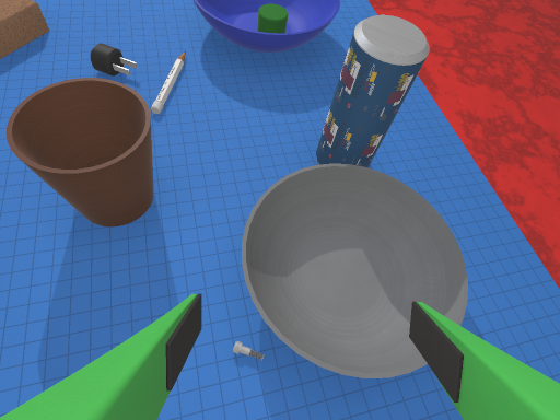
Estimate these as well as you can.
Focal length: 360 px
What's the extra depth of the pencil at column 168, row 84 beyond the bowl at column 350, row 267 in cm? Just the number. 7.9
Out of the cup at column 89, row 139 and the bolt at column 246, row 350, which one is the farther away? cup
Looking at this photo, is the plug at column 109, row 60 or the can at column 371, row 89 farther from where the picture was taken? plug
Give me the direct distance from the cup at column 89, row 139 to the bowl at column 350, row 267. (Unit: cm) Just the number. 23.2
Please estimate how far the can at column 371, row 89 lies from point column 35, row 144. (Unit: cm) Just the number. 23.3
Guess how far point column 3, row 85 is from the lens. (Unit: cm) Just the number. 35.1
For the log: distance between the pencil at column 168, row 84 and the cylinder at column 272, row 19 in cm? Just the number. 14.4
